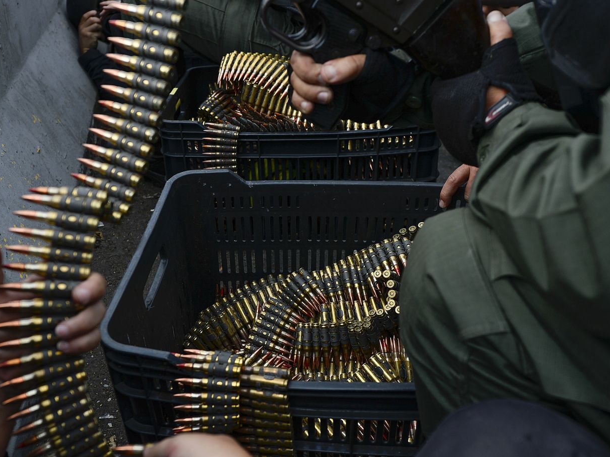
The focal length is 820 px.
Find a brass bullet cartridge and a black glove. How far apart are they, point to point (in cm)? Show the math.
Brass bullet cartridge: pixel (63, 219), depth: about 71.3 cm
Black glove: pixel (471, 100), depth: about 75.6 cm
Gap in the image plane: about 38.2 cm
Depth gap = 75.6 - 71.3 = 4.3 cm
Straight-line distance = sqrt(gap in the image plane^2 + depth gap^2) = sqrt(38.2^2 + 4.3^2) = 38.4 cm
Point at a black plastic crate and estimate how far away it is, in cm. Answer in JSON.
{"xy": [297, 146], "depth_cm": 111.5}
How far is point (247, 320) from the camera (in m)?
1.026
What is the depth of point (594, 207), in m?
0.553
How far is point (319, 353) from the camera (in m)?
0.993
